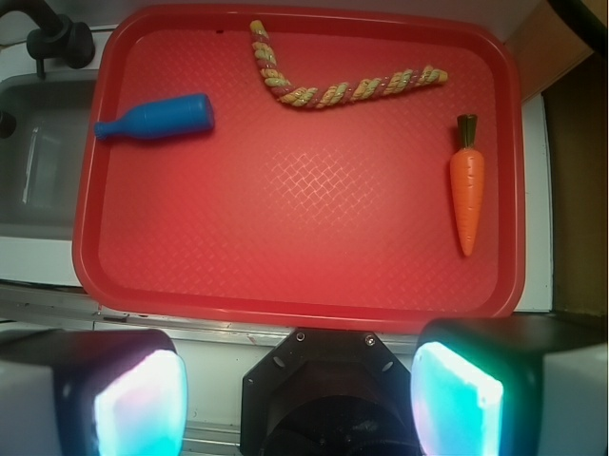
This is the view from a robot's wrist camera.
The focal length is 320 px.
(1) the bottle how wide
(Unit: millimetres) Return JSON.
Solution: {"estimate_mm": 33}
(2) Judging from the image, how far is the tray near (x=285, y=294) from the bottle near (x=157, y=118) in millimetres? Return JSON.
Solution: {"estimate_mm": 200}
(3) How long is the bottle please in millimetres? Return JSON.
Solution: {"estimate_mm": 115}
